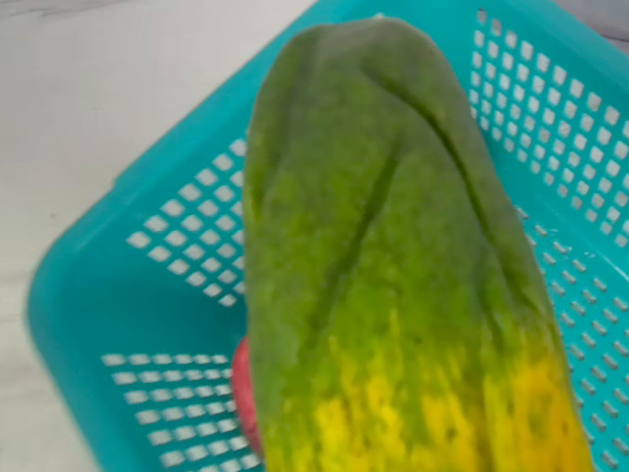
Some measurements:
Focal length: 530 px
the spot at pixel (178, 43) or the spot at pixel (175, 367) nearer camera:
the spot at pixel (175, 367)
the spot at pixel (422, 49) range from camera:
83 millimetres
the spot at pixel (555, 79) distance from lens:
239 millimetres
